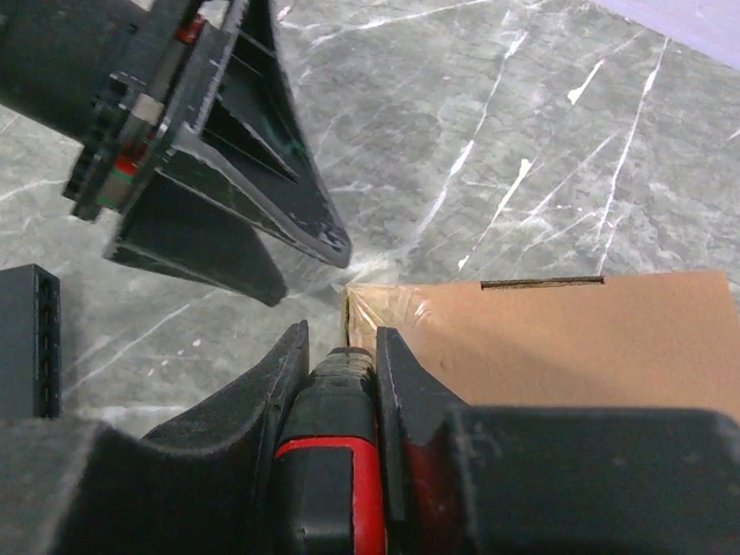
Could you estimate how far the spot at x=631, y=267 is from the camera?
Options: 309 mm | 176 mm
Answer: 309 mm
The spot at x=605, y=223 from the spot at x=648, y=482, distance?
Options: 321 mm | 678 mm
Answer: 321 mm
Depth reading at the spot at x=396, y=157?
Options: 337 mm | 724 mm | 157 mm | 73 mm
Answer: 337 mm
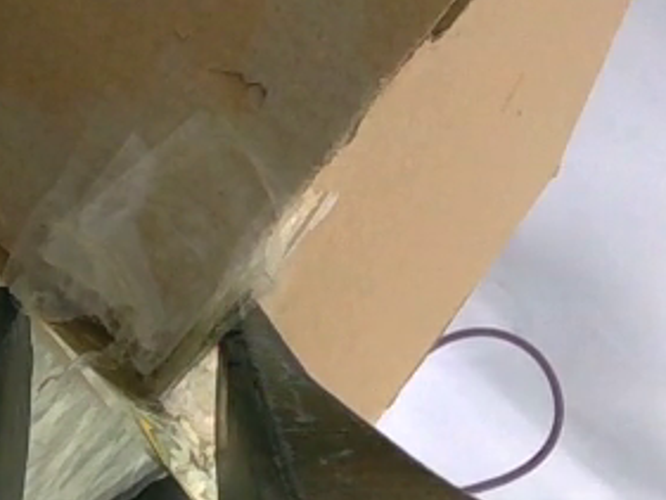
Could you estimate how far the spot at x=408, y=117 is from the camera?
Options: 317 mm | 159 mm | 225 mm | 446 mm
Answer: 159 mm
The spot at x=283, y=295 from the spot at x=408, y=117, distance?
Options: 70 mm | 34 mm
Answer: 34 mm
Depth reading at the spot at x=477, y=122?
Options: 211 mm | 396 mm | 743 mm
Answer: 211 mm
